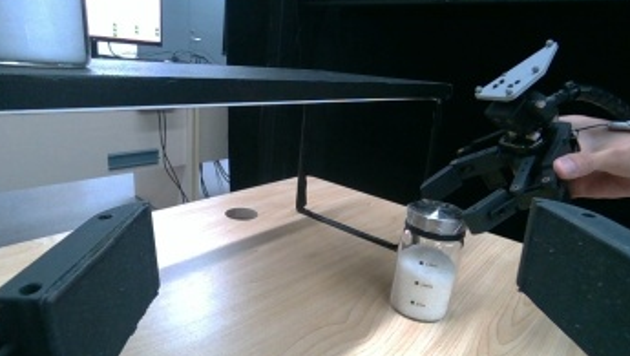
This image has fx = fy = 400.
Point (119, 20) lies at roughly 183 cm from the camera.
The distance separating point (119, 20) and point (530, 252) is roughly 212 cm.
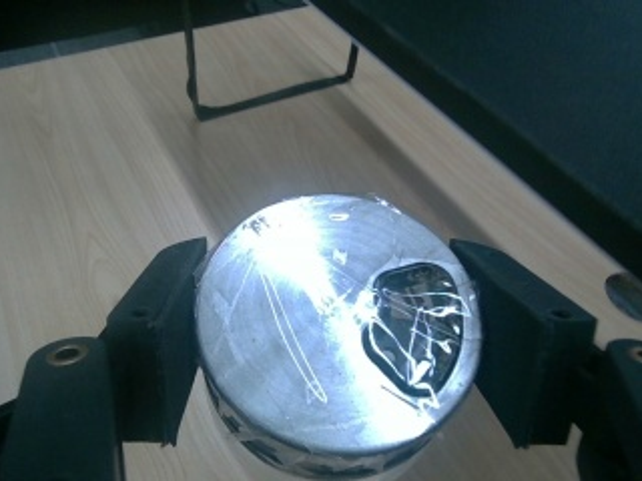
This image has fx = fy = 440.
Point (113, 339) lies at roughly 7 cm from the camera.
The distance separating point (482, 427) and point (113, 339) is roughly 29 cm.
